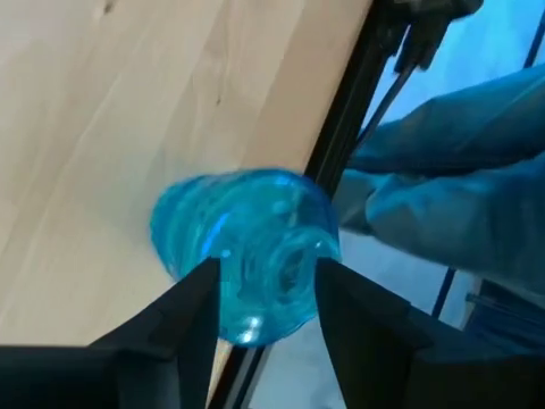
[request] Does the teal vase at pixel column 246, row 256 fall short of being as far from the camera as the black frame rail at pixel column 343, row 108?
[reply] Yes
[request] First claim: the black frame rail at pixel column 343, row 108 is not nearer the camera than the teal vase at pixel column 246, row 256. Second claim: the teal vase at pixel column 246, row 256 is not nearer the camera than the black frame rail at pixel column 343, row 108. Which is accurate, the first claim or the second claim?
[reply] The first claim
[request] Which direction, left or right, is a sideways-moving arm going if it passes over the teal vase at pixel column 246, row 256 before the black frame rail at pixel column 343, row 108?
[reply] Right
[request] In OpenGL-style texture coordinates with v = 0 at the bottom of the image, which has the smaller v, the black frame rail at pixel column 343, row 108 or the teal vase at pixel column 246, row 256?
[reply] The teal vase
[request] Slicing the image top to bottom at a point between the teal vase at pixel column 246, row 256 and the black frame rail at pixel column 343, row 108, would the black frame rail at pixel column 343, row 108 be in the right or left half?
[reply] Right
